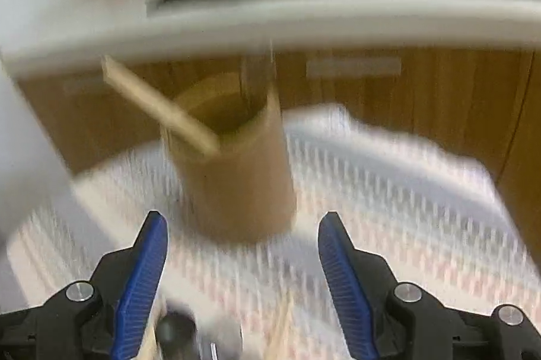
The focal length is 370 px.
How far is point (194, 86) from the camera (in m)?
0.61
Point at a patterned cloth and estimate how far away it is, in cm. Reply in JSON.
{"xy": [417, 205], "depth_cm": 32.2}
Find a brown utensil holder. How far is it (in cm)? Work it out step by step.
Pixel: (242, 197)
Opposite edges: (177, 169), (286, 149)
Size in the image = sqrt((286 - 177)^2 + (169 - 149)^2) = 111 px
True size: about 8.7 cm
Distance from the camera = focal length * true size / size in the image = 370 * 8.7 / 111 = 29.0 cm
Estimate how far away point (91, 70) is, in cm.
63.3
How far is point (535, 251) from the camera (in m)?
0.70
